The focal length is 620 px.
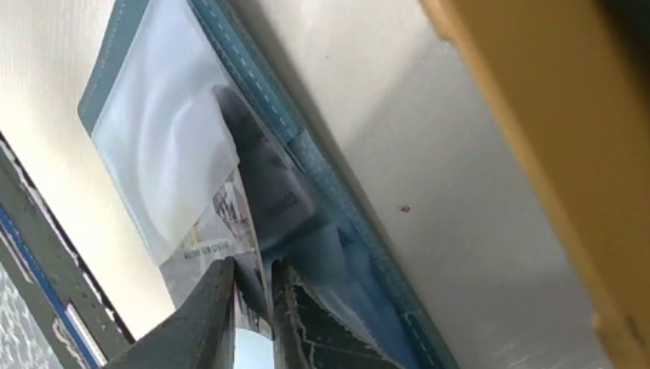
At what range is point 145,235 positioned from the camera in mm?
183

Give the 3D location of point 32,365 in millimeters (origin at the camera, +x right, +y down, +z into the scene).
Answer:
(-211, 130, 421)

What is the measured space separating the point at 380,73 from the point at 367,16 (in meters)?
0.010

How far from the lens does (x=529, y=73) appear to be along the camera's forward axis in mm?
52

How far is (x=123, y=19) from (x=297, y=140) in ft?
0.198

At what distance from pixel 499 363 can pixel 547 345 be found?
12 millimetres

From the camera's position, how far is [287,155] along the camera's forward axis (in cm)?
12.9

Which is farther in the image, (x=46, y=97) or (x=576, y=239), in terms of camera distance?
(x=46, y=97)

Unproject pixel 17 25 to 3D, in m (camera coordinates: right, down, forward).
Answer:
(-0.119, -0.062, 0.228)

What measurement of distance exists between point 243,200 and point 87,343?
0.720 feet

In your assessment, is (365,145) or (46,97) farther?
(46,97)

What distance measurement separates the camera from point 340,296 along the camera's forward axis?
0.431 feet

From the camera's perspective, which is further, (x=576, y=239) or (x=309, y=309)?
(x=309, y=309)

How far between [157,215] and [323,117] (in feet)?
0.217

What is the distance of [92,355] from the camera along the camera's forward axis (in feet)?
1.014

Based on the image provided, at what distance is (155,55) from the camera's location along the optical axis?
0.477ft

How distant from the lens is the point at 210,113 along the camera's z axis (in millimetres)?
135

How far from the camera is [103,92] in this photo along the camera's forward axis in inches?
6.83

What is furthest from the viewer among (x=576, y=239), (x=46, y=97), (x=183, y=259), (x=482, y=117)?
(x=46, y=97)

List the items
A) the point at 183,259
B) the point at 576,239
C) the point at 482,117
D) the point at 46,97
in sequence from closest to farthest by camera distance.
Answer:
the point at 576,239
the point at 482,117
the point at 183,259
the point at 46,97

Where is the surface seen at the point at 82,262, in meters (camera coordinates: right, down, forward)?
(-0.112, 0.036, 0.273)

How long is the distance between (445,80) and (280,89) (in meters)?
0.036

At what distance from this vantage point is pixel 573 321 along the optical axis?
10.5cm
